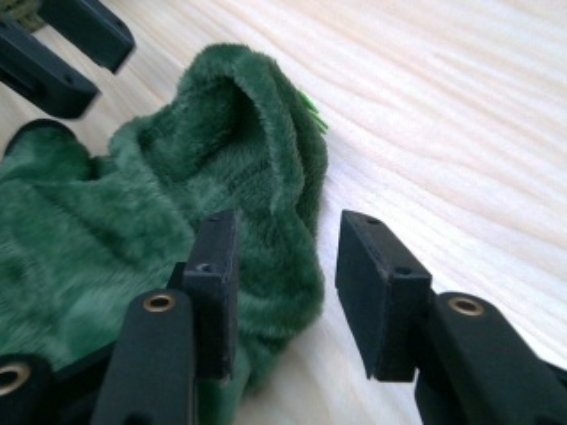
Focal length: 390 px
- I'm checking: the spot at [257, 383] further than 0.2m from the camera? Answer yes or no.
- no
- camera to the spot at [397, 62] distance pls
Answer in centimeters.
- The camera is 23.2cm from the spot at [397, 62].
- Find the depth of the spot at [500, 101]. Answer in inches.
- The spot at [500, 101] sits about 8.3in away.
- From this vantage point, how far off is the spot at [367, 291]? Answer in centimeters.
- It's roughly 8.1cm from the lens.
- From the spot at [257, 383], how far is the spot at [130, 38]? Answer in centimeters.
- It comes to 15.9cm.
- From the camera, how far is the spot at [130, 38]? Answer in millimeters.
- It's about 168mm away.
